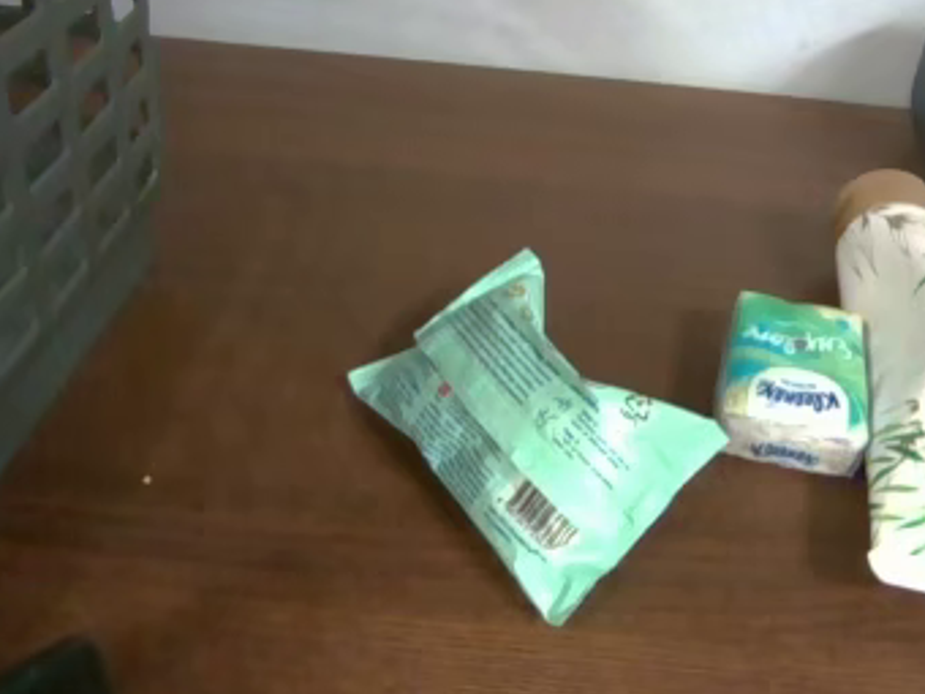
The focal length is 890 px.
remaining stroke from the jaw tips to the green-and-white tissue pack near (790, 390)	0.215 m
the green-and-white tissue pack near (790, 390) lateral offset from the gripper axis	right 0.086 m
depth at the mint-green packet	0.274 m
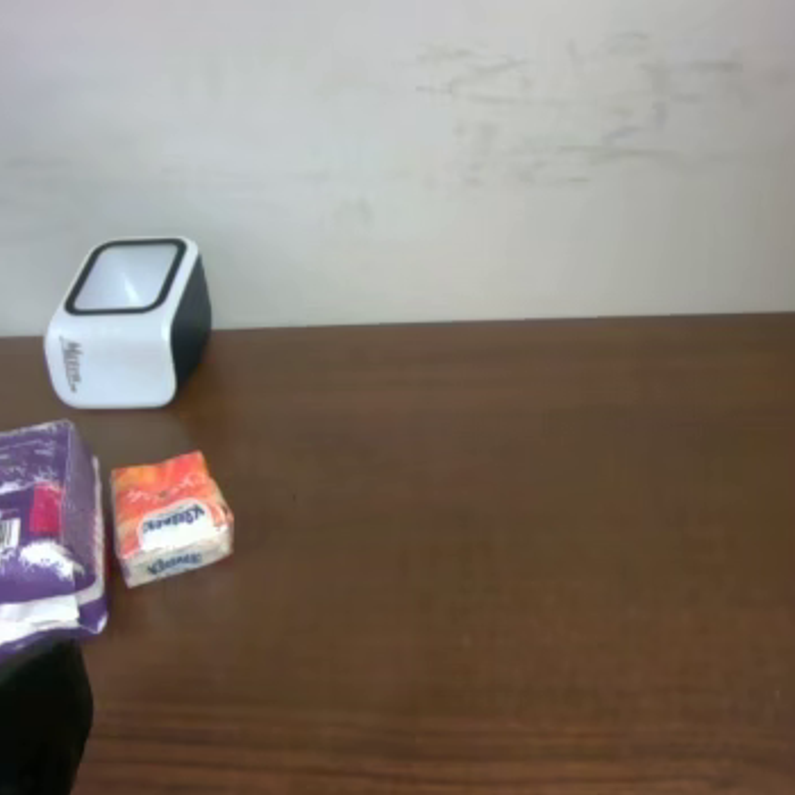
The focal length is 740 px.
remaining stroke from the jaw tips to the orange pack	0.241 m
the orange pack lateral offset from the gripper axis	left 0.139 m
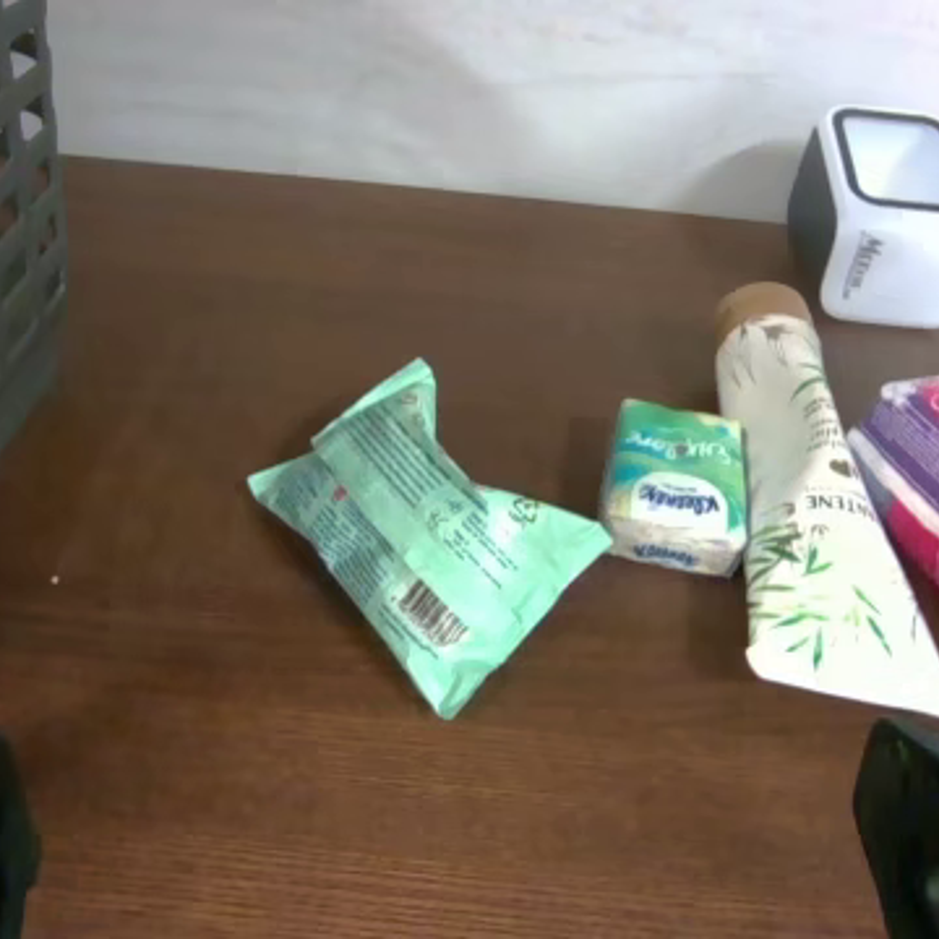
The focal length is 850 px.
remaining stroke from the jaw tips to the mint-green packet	0.163 m
